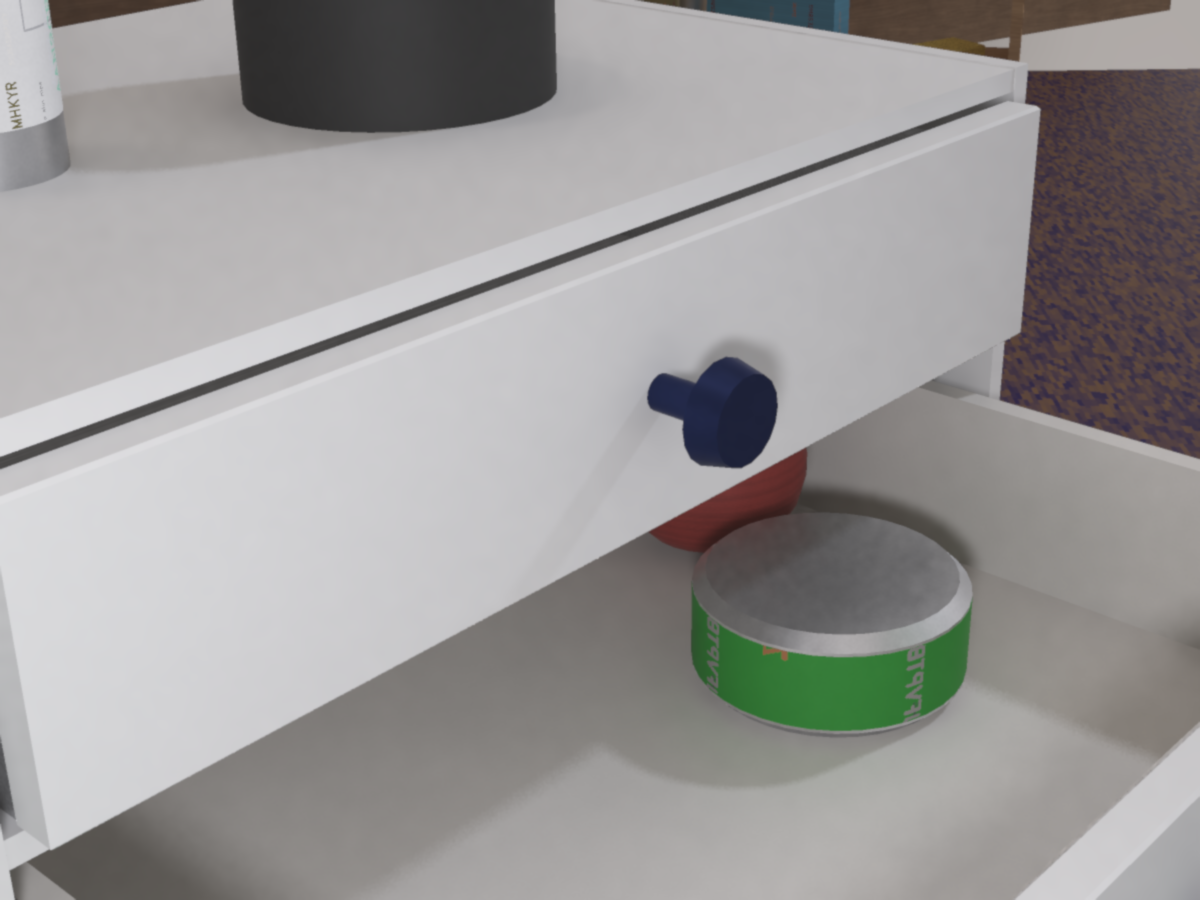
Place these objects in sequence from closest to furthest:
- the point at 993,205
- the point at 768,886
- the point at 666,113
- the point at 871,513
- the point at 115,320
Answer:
the point at 115,320
the point at 768,886
the point at 666,113
the point at 993,205
the point at 871,513

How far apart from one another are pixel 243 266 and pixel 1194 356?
3051 mm

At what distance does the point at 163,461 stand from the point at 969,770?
0.882 feet

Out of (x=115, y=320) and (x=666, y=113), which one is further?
(x=666, y=113)

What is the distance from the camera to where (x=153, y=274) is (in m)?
0.398

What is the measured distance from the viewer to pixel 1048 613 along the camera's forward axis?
23.28 inches

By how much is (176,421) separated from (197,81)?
0.247 metres

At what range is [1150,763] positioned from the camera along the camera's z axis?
514 mm

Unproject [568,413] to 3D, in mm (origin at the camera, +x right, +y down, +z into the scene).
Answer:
(-7, -9, 428)

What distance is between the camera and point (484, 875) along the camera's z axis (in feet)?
1.551

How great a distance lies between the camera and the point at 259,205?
1.455ft

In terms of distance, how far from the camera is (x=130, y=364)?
0.350 metres

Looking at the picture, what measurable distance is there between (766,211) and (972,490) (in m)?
0.183

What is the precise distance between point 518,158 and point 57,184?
0.119 metres

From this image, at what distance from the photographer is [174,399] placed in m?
0.545

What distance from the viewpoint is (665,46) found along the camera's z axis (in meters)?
0.599

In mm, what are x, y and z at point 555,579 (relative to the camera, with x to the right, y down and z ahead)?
(-11, 32, 442)

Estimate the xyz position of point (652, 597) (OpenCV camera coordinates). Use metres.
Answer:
(0.018, 0.050, 0.605)

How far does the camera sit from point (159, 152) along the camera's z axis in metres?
0.489

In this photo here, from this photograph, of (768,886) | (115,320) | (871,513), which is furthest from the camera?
(871,513)

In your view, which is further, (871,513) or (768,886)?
(871,513)

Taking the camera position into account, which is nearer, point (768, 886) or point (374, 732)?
point (768, 886)

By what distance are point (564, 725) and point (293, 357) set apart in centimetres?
14.7
